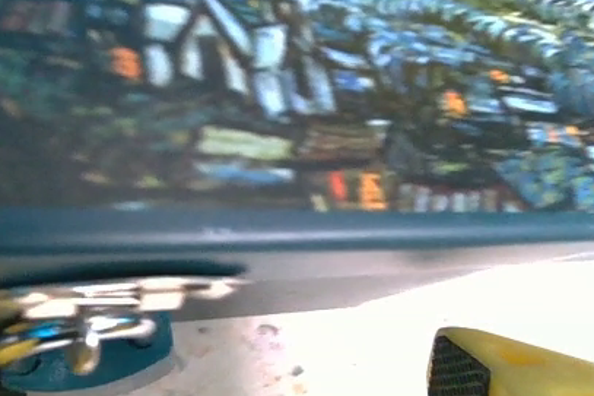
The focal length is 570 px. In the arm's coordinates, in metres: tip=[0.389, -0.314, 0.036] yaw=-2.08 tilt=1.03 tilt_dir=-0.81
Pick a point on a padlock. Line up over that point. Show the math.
Padlock: at (78, 330)
Going straight down, the gripper lands at: (173, 369)
Offset right in the image ≈ -0.026 m
Offset up in the image ≈ 0.000 m
Image right, in the arm's axes = (cos(yaw), sin(yaw)) = (cos(-2.08), sin(-2.08)) = (-0.487, -0.873)
Image up, in the arm's axes = (-sin(yaw), cos(yaw)) = (0.873, -0.487)
Move = offset right × image right + offset up × image up = -0.026 × (-0.487, -0.873) + 0.000 × (0.873, -0.487) = (0.013, 0.023) m
New position = tip + move = (0.389, -0.314) + (0.013, 0.023) = (0.402, -0.291) m
Distance to move = √(0.013² + 0.023²) = 0.026 m
Already lined up (within 0.02 m)? 0.026 ≥ 0.02, so no
